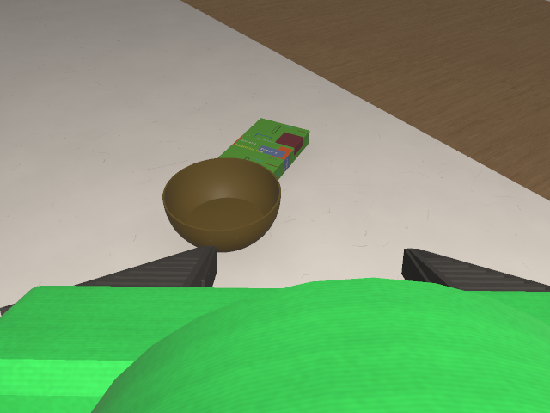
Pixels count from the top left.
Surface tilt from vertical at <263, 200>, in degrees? 31 degrees
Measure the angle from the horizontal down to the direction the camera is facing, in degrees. 40 degrees
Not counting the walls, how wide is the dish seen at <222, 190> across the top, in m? 0.078 metres
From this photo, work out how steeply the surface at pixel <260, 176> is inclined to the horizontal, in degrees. 82 degrees
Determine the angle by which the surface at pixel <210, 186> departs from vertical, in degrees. 27 degrees
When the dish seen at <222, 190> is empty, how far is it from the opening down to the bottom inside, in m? 0.030 metres
